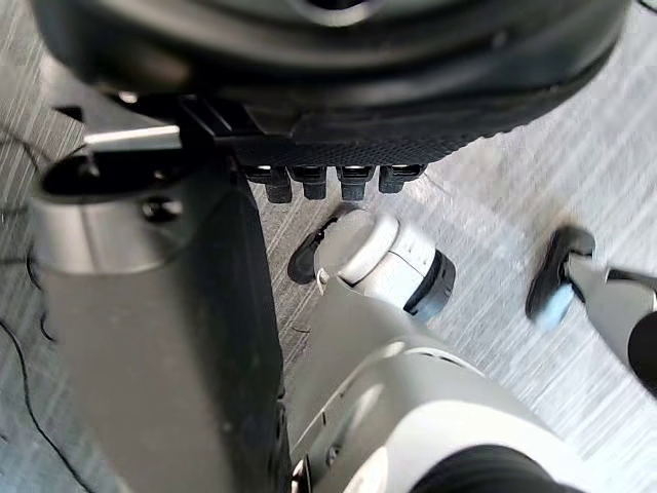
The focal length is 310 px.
If I'm looking through this camera, how far away is the spot at (625,422)?
[1] 64.2 centimetres
[2] 42.5 centimetres
[3] 28.1 centimetres
[4] 96.9 centimetres
Answer:
1
Tell me how far into the scene the spot at (616,152) sits, measured from the camera.
[1] 53.8 centimetres
[2] 12.8 centimetres
[3] 20.7 centimetres
[4] 33.4 centimetres
Answer:
1
Could you estimate how far the spot at (476,363) is from the camera?
[1] 239.3 centimetres
[2] 122.9 centimetres
[3] 32.4 centimetres
[4] 63.1 centimetres
Answer:
4
Can you tell how far the spot at (545,134) is from the camera?
[1] 29.5 centimetres
[2] 54.0 centimetres
Answer:
2
